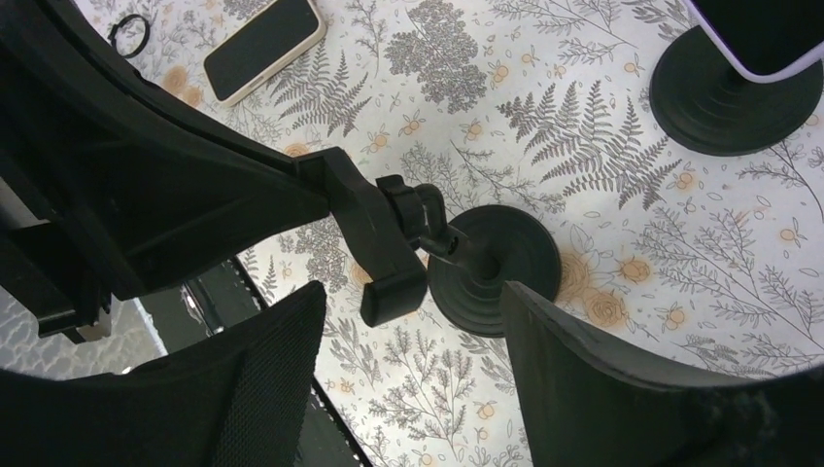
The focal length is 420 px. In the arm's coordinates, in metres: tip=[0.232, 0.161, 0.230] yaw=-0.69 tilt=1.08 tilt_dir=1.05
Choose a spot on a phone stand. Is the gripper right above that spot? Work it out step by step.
Phone stand: pixel (728, 116)
Where the gripper would land: (413, 289)
Error right in the image ≈ 0.181 m
Error up in the image ≈ 0.138 m
Image right, in the arm's axes = (cos(yaw), sin(yaw)) = (cos(-0.69), sin(-0.69)) = (0.771, -0.637)
Image up, in the arm's axes = (-sin(yaw), cos(yaw)) = (0.637, 0.771)
Move = error right · image right + error up · image up = 0.181 · (0.771, -0.637) + 0.138 · (0.637, 0.771) = (0.227, -0.009) m
New position = tip + move = (0.232, 0.161) + (0.227, -0.009) = (0.459, 0.152) m
Length of the move = √(0.227² + (-0.009)²) = 0.227 m
Lined up (within 0.02 m)? 0.227 ≥ 0.02, so no
